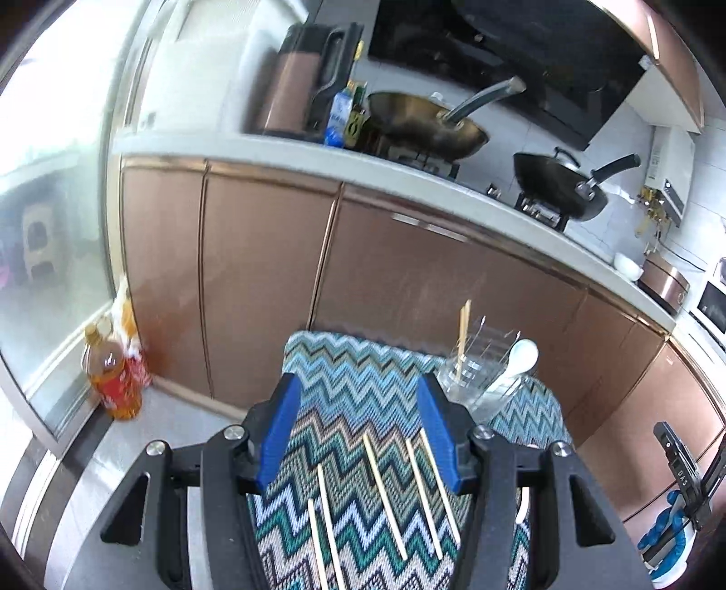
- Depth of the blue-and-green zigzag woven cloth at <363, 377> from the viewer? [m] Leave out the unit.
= 0.487
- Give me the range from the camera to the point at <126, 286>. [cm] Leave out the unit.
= 57.8
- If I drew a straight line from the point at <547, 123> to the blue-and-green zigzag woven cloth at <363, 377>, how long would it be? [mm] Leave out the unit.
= 1103
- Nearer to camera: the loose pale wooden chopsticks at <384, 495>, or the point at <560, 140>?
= loose pale wooden chopsticks at <384, 495>
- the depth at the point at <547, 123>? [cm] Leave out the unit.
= 70.5
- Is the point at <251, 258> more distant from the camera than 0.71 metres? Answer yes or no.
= No.
